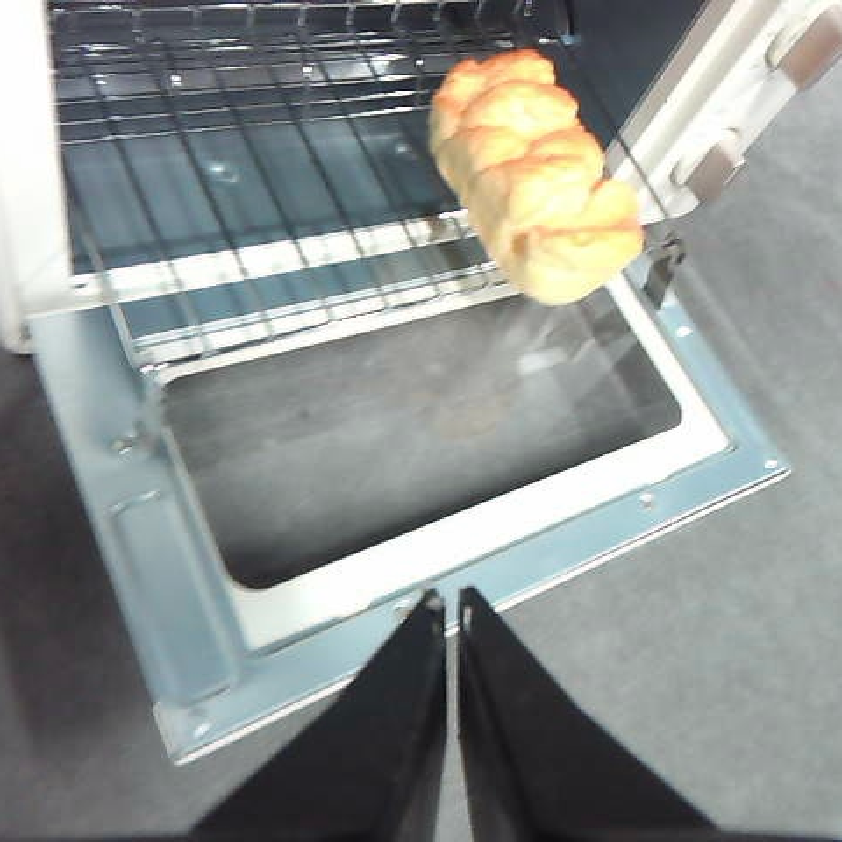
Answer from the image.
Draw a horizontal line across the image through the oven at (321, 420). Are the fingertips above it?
No.
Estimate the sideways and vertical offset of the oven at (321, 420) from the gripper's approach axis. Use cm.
It's 6.0 cm left and 5.3 cm down in the gripper's frame.
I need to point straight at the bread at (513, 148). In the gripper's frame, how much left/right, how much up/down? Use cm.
It's 2.3 cm right and 6.3 cm up.
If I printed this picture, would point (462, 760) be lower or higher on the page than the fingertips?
In the picture, point (462, 760) appears lower than the fingertips.
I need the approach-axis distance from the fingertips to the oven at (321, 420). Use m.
Around 0.222 m forward.
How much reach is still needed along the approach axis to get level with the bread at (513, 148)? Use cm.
Roughly 21.1 cm ahead of the tips.
